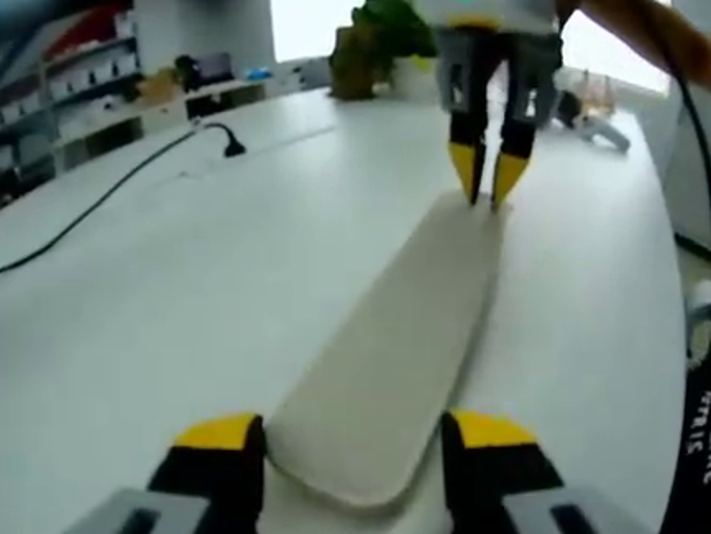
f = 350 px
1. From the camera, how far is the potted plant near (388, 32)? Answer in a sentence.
The image puts the potted plant near (388, 32) at a depth of 0.808 metres.
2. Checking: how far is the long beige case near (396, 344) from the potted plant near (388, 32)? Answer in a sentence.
The distance separating the long beige case near (396, 344) and the potted plant near (388, 32) is roughly 0.962 metres.
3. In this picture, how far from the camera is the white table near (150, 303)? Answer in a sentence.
The white table near (150, 303) appears at a camera distance of 0.218 metres.
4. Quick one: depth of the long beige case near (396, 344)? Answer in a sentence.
The estimated depth of the long beige case near (396, 344) from the camera is 0.151 metres.
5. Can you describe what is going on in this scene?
Two grippers with yellow and black fingertips are at opposite ends of a long, flat beige object on a white surface. A black cable lies off to the left, and a plant and cluttered shelves are in the background.
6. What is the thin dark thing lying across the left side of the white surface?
It is a black cable with a connector on its end.
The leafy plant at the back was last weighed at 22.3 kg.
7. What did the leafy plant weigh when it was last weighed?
The leafy plant weighed 22.3 kg.
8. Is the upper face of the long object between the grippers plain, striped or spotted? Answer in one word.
Plain
